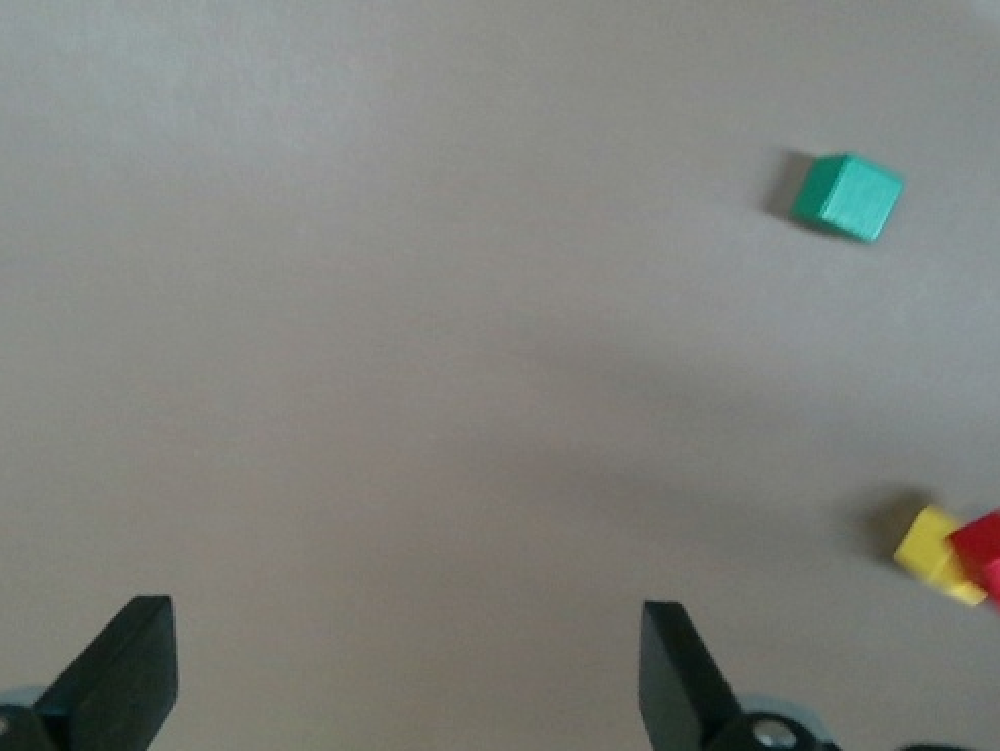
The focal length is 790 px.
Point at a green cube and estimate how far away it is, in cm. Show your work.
Pixel: (850, 194)
Edges: (806, 177), (887, 215)
Apparent size = √((887 - 806)² + (215 - 177)²) = 89 px
Actual size ≈ 6.4 cm
Depth = focal length · actual size / apparent size = 790 · 6.4 / 89 = 56.8 cm
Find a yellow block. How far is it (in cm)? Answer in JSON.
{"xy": [927, 556], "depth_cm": 64.4}
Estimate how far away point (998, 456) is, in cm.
65.5
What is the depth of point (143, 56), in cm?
58.2
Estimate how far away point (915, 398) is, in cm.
64.4
